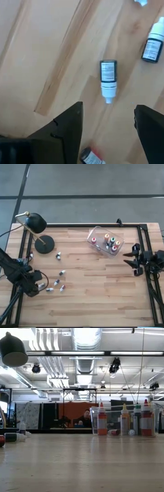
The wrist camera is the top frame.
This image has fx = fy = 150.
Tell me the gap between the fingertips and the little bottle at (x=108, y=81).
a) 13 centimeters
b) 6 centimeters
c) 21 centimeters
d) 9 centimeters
b
